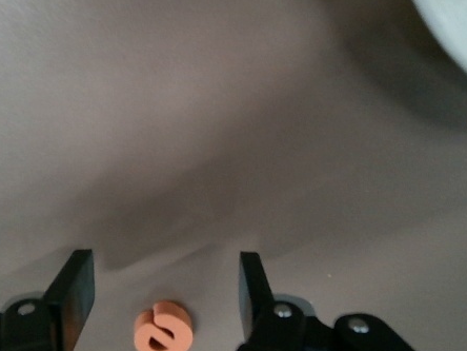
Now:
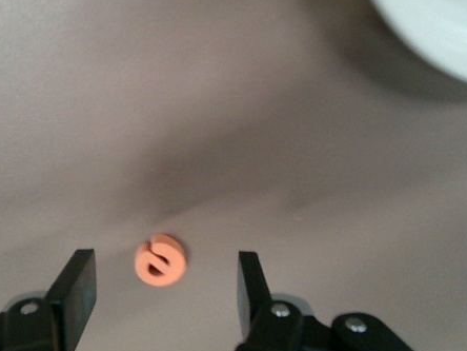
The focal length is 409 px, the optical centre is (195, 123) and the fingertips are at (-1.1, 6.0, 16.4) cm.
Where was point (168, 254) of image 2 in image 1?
[173, 326]
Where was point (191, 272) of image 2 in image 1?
[199, 345]
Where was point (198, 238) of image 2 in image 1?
[206, 302]
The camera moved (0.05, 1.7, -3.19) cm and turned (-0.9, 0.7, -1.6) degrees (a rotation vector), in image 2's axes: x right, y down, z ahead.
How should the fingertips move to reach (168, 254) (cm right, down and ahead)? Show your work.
In image 1: (173, 326)
Lens distortion: small
Corrected for the turn = (173, 326) rotated by (0.9, -0.7, 1.6) degrees = (163, 317)
Parallax in y = 317 − 254 = 63 px
Pixels from centre = 317 − 123 = 194 px
Depth = (focal length × move down − pixels from centre × move ahead) / parallax = (409 × 1.7 − 194 × (-3.19)) / 63 = (695.3 − (-618.86)) / 63 = 1314.16 / 63 = 20.9 cm
Right of the camera = (x − centre x) × depth / focal length = (168 − 195) × 20.9 / 409 = -1.4 cm
Down from the camera = (y − centre y) × depth / focal length = (254 − 123) × 20.9 / 409 = 6.7 cm
Offset = (right, down, depth) − fingertips = (-1.4, 6.7, 20.9) − (-1.1, 6.0, 16.4) = (-0.3, 0.7, 4.5) cm
Is that point where the fingertips would close? no
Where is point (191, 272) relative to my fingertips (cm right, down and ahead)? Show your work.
In image 1: (199, 345)
Lens distortion: small
Corrected for the turn = (199, 345) rotated by (0.9, -0.7, 1.6) degrees = (188, 337)
Parallax in y = 337 − 272 = 65 px
Pixels from centre = 337 − 123 = 214 px
Depth = (focal length × move down − pixels from centre × move ahead) / parallax = (409 × 1.7 − 214 × (-3.19)) / 65 = (695.3 − (-682.66)) / 65 = 1377.96 / 65 = 21.2 cm
Right of the camera = (x − centre x) × depth / focal length = (191 − 195) × 21.2 / 409 = -0.2 cm
Down from the camera = (y − centre y) × depth / focal length = (272 − 123) × 21.2 / 409 = 7.7 cm
Offset = (right, down, depth) − fingertips = (-0.2, 7.7, 21.2) − (-1.1, 6.0, 16.4) = (0.9, 1.7, 4.8) cm
Is that point where the fingertips would close? no
